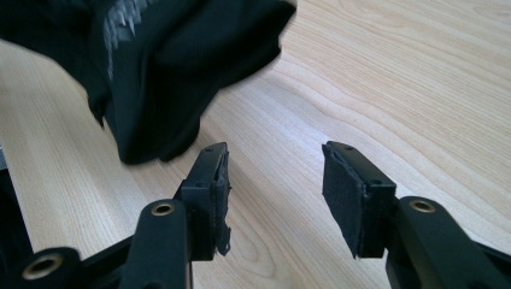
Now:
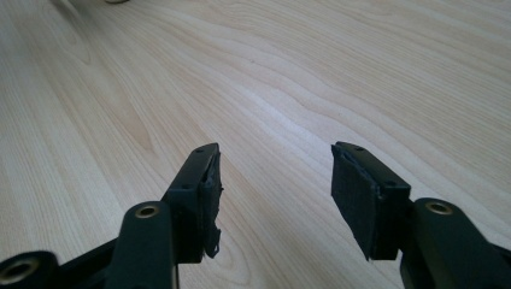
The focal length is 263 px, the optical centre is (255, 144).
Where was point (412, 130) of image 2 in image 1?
[425, 136]
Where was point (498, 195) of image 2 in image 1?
[506, 198]
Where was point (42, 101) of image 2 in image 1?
[69, 103]
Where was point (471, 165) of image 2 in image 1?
[481, 169]
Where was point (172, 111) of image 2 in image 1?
hidden
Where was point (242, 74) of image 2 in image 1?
[262, 80]
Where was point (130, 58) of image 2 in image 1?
hidden
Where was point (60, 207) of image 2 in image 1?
[91, 203]
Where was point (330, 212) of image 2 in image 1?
hidden
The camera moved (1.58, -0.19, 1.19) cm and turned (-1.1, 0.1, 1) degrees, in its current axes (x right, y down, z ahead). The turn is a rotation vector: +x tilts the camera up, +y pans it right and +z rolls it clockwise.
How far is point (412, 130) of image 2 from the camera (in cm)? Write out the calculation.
In image 1: (425, 136)
Lens distortion: small
With the camera's turn undone = (425, 136) rotated by (1.1, -0.1, -1) degrees = (424, 128)
Disparity in x = 424 - 412 = 12 px
Pixels from centre = 424 - 255 = 169 px
Depth = (focal length × move right - pixels from centre × move ahead) / disparity = (263 × 1.58 - 169 × 1.19) / 12 = (415.54 - 201.11) / 12 = 214.43 / 12 = 17.9 cm
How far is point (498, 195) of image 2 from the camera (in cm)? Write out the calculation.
In image 1: (506, 198)
Lens distortion: small
With the camera's turn undone = (506, 198) rotated by (1.1, -0.1, -1) degrees = (505, 188)
Disparity in x = 505 - 498 = 7 px, too small to triangulate
Depth ≈ 14.8 cm
